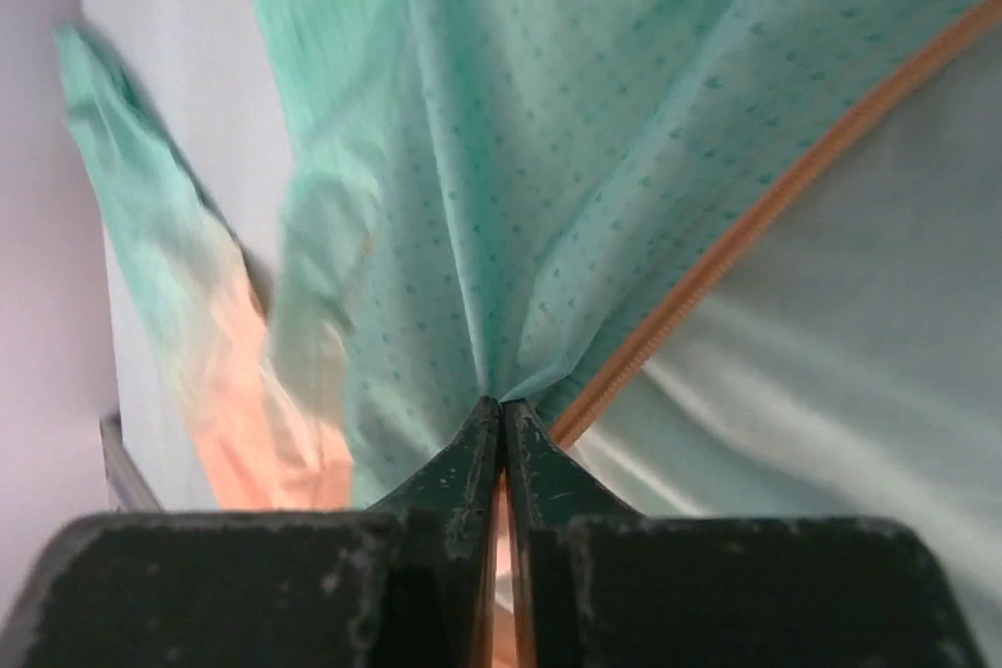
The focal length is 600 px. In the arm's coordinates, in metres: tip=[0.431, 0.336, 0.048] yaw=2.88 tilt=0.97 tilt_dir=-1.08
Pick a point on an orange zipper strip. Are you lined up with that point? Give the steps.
Orange zipper strip: pixel (643, 341)
Going straight down, the gripper lands at: (586, 376)
Error right in the image ≈ 0.023 m
Error up in the image ≈ 0.015 m
Image right, in the arm's axes = (cos(yaw), sin(yaw)) = (cos(2.88), sin(2.88)) = (-0.966, 0.259)
Image up, in the arm's axes = (-sin(yaw), cos(yaw)) = (-0.259, -0.966)
Move = error right × image right + error up × image up = 0.023 × (-0.966, 0.259) + 0.015 × (-0.259, -0.966) = (-0.026, -0.009) m
Goal = tip + move = (0.431, 0.336) + (-0.026, -0.009) = (0.405, 0.327) m
Length of the move = √((-0.026)² + (-0.009)²) = 0.028 m
Lined up (within 0.02 m)? 0.028 ≥ 0.02, so no
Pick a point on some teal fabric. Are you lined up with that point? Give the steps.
Teal fabric: pixel (540, 142)
Going straight down, the gripper lands at: (586, 376)
Error right in the image ≈ -0.012 m
Error up in the image ≈ 0.065 m
Image right, in the arm's axes = (cos(yaw), sin(yaw)) = (cos(2.88), sin(2.88)) = (-0.966, 0.259)
Image up, in the arm's axes = (-sin(yaw), cos(yaw)) = (-0.259, -0.966)
Move = error right × image right + error up × image up = -0.012 × (-0.966, 0.259) + 0.065 × (-0.259, -0.966) = (-0.005, -0.066) m
Goal = tip + move = (0.431, 0.336) + (-0.005, -0.066) = (0.426, 0.270) m
Length of the move = √((-0.005)² + (-0.066)²) = 0.066 m
Lined up (within 0.02 m)? 0.066 ≥ 0.02, so no
